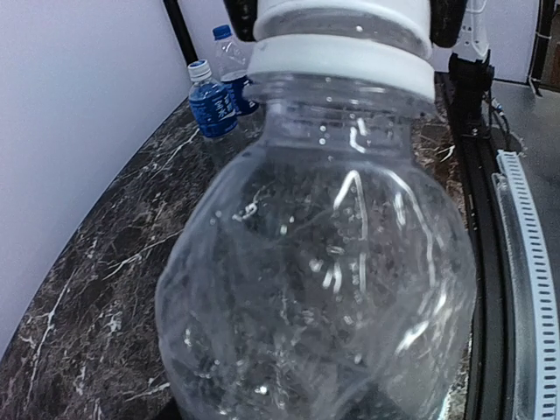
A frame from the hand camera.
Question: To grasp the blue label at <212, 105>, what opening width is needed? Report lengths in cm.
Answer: 6.3 cm

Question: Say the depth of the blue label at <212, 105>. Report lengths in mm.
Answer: 413 mm

